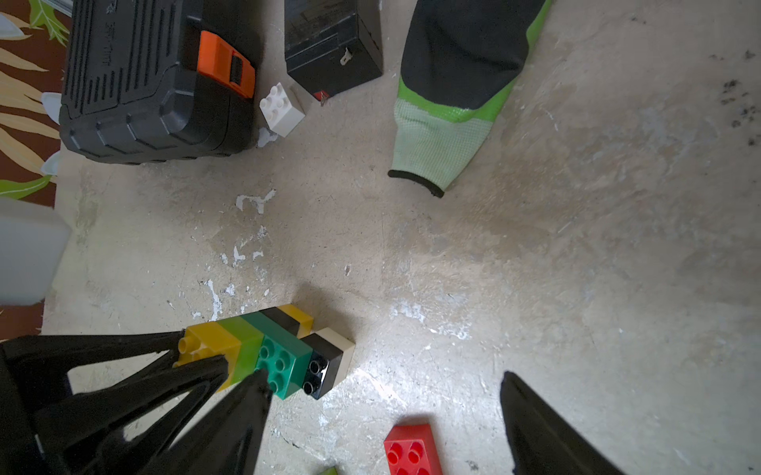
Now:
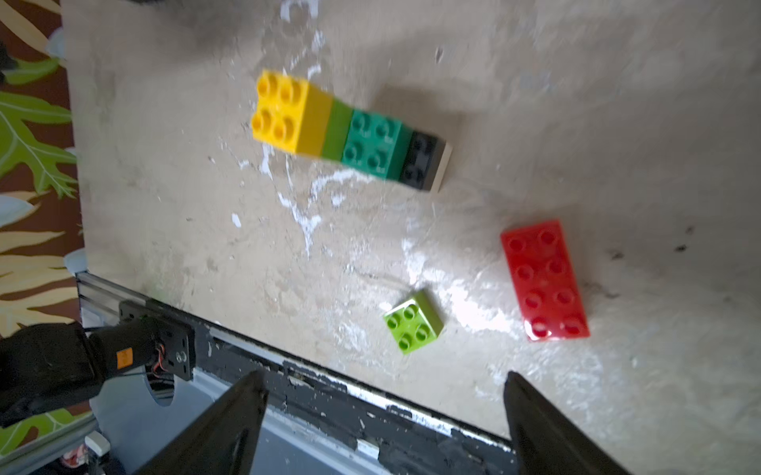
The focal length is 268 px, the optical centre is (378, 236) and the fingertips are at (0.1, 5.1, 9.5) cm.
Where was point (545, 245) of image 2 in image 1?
[413, 462]
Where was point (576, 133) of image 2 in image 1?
[439, 359]
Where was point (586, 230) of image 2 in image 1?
[451, 439]
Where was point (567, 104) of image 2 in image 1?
[433, 334]
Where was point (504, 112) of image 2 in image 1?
[392, 328]
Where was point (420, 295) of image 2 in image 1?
[332, 471]
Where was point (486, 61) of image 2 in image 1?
[379, 285]
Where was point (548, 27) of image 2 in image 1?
[417, 273]
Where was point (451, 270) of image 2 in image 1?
[357, 453]
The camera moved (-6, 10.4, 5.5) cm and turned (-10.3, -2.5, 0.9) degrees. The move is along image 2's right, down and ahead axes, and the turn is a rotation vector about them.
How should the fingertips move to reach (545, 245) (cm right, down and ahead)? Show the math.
Match in image 1: (413, 462)
Lens distortion: small, but non-square pixels can throw off triangulation
Depth: about 15.1 cm
Right of the camera = (x - centre x) * depth / focal length = (545 - 378) * 15.1 / 268 = 9.4 cm
Down from the camera = (y - centre y) * depth / focal length = (245 - 236) * 15.1 / 268 = 0.5 cm
Offset = (right, down, depth) - fingertips = (9.4, 0.5, 15.1) - (0.1, 5.1, 9.5) = (9.3, -4.6, 5.6) cm
Between the fingers? no
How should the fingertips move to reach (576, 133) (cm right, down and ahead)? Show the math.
Match in image 1: (439, 359)
Lens distortion: small, but non-square pixels can throw off triangulation
Depth: about 15.8 cm
Right of the camera: about 11.7 cm
Down from the camera: about -5.7 cm
Offset = (right, down, depth) - fingertips = (11.7, -5.7, 15.8) - (0.1, 5.1, 9.5) = (11.6, -10.8, 6.3) cm
Between the fingers? no
